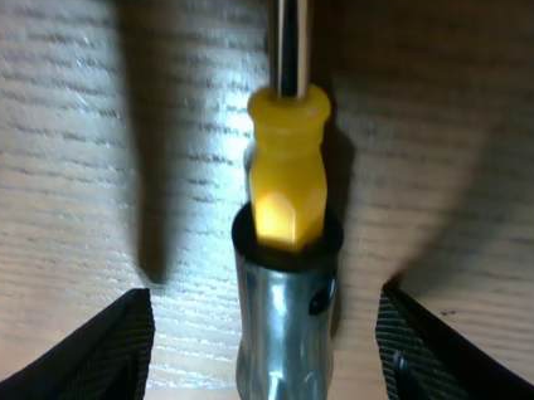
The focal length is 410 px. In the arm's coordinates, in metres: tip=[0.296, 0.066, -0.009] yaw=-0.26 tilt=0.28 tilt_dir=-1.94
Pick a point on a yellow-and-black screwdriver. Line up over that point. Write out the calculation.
Yellow-and-black screwdriver: pixel (287, 232)
Where the gripper would land: (262, 321)
Error right in the picture: about 0.004 m
Error up in the picture: about 0.040 m
Picture right, in the arm's axes = (cos(yaw), sin(yaw)) = (cos(-0.26), sin(-0.26)) = (0.966, -0.257)
Picture up, in the arm's axes = (-sin(yaw), cos(yaw)) = (0.257, 0.966)
Move = error right * picture right + error up * picture up = 0.004 * (0.966, -0.257) + 0.040 * (0.257, 0.966) = (0.014, 0.038) m
Target = tip + move = (0.296, 0.066) + (0.014, 0.038) = (0.310, 0.104) m
Length of the move = sqrt(0.014^2 + 0.038^2) = 0.040 m
Lined up already (within 0.02 m)? 0.040 >= 0.02, so no
